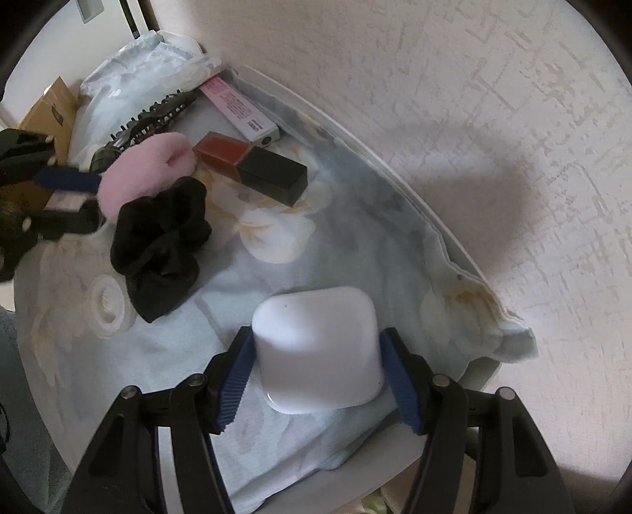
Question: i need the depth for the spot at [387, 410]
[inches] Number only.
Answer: 5

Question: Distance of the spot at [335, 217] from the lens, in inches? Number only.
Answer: 6

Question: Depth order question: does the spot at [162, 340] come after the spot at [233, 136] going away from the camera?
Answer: No

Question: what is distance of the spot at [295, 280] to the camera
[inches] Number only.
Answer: 6

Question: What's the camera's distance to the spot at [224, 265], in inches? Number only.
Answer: 6

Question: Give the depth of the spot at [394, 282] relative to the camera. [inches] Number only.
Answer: 6

